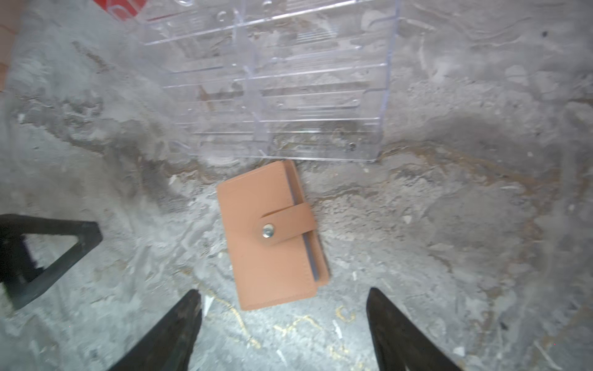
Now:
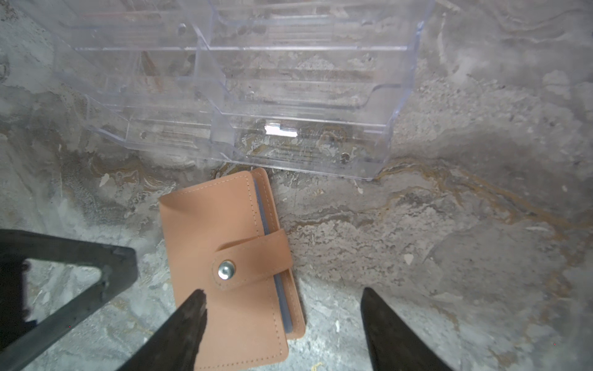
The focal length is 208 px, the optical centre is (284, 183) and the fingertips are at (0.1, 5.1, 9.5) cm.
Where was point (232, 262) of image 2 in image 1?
[272, 225]
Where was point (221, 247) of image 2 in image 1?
[263, 215]
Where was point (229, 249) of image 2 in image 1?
[269, 216]
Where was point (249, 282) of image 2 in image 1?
[285, 239]
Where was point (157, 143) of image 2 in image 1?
[212, 149]
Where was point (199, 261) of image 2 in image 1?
[247, 228]
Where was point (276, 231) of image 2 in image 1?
[302, 203]
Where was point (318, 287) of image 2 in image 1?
[337, 246]
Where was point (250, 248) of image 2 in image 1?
[284, 214]
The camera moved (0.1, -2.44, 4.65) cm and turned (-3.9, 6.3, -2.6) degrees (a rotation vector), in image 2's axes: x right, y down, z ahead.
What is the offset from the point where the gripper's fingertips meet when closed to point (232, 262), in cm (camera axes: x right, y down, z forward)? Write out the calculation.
Match in image 1: (272, 225)
Lens distortion: small
With the camera's turn undone = (272, 225) rotated by (3.9, -6.3, 2.6) degrees = (247, 210)
Disparity in y = 210 − 262 = -52 px
Pixels from centre = 210 − 183 = 27 px
Depth = (focal length × move down − pixels from centre × move ahead) ÷ disparity = (208 × (-2.44) − 27 × 4.65) ÷ (-52) = (-507.52 − 125.55) ÷ (-52) = -633.07 ÷ (-52) = 12.2 cm
Right of the camera ≈ -3.1 cm
Down from the camera ≈ 4.3 cm
From the fingertips = (right, down, depth) − fingertips = (-3.1, 4.3, 12.2) − (0.1, 5.1, 9.5) = (-3.2, -0.8, 2.7) cm
Between the fingers? no
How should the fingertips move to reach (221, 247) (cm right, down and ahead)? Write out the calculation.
Match in image 1: (263, 215)
Lens distortion: small
With the camera's turn undone = (263, 215) rotated by (3.9, -6.3, 2.6) degrees = (239, 200)
Disparity in y = 200 − 247 = -47 px
Pixels from centre = 200 − 183 = 17 px
Depth = (focal length × move down − pixels from centre × move ahead) ÷ disparity = (208 × (-2.44) − 17 × 4.65) ÷ (-47) = (-507.52 − 79.05) ÷ (-47) = -586.57 ÷ (-47) = 12.5 cm
Right of the camera ≈ -3.8 cm
Down from the camera ≈ 3.6 cm
From the fingertips = (right, down, depth) − fingertips = (-3.8, 3.6, 12.5) − (0.1, 5.1, 9.5) = (-3.9, -1.5, 3.0) cm
Between the fingers? no
